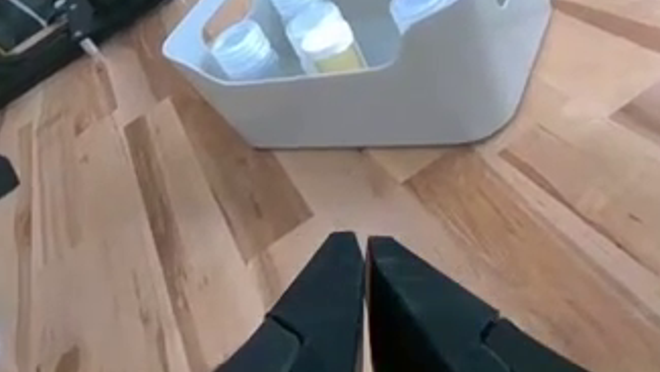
- Using depth, how far is the surface at (352,338) from the surface at (403,169)? Answer in cm.
= 27.1
- Using depth, how far is the surface at (102,3) from the surface at (630,271)? Answer in cm.
= 60.6
- Using depth, how far is the surface at (161,275) from the surface at (602,122)? Answer in cm.
= 24.1
- Tell which is farther away: the surface at (602,122) or the surface at (161,275).
= surface at (161,275)
- distance camera the surface at (630,271)
Answer in cm.
= 24.3
- Pick the nearer of the surface at (403,169) and the surface at (352,338).
= surface at (352,338)
- For this image, determine the depth of the surface at (102,3). Answer in cm.
= 68.1
- How far away does the surface at (596,47) sit from the point where this was shot? Answer in cm.
= 33.6
